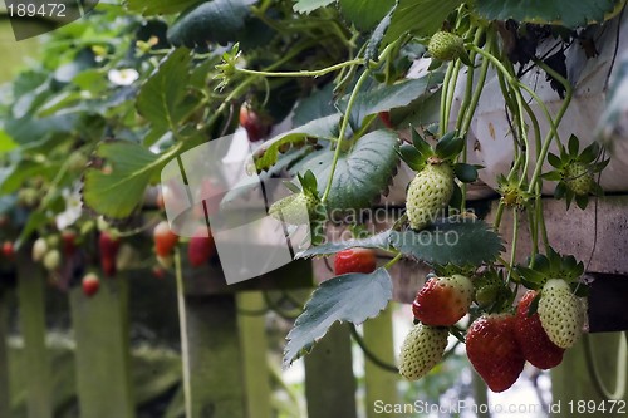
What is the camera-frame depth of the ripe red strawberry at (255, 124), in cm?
114.5
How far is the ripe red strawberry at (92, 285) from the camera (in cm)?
210.1
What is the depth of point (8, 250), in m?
2.39
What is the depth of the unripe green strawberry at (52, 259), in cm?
211.5
